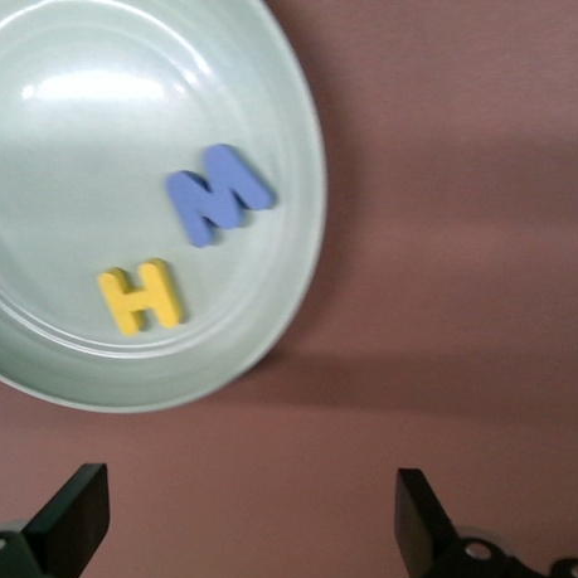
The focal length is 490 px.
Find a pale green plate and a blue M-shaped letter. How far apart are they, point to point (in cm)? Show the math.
Pale green plate: at (37, 122), depth ≈ 20.2 cm
Blue M-shaped letter: at (208, 202), depth ≈ 19.7 cm
Gap in the image plane ≈ 8.1 cm
Depth gap = 20.2 - 19.7 = 0.5 cm
Total distance = √(gap in the image plane² + depth gap²) = √(8.1² + 0.5²) = 8.1 cm
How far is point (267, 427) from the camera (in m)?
0.250
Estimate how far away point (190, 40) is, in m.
0.182
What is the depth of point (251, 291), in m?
0.211
